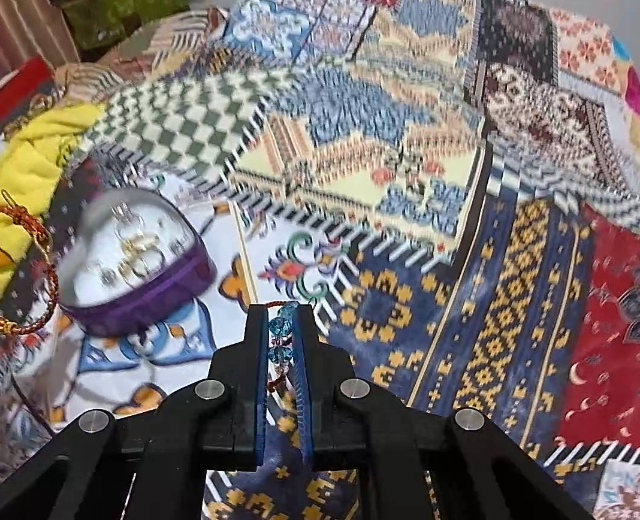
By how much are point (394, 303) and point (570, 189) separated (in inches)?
7.12

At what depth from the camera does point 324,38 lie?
1.655ft

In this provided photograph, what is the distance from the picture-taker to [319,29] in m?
0.51

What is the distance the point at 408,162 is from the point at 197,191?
15.7 cm

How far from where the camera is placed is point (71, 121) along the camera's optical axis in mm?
424

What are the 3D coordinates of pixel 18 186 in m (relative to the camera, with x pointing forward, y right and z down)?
(0.381, -0.415, -0.095)

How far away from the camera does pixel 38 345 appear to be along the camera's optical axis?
0.647 feet

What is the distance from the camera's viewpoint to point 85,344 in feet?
0.63

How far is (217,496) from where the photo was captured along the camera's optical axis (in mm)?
153

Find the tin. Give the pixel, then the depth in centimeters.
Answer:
(147, 304), 19.1 centimeters

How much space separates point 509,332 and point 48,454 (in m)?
0.22

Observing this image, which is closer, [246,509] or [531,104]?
[246,509]

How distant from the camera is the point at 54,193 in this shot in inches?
12.78

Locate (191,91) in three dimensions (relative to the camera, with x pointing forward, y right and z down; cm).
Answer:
(30.9, -11.9, -15.9)

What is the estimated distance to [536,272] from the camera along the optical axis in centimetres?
19.7

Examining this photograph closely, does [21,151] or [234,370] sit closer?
[234,370]

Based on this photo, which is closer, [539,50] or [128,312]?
[128,312]

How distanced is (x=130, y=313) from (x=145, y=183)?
0.12m

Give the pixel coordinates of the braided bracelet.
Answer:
[44, 245]
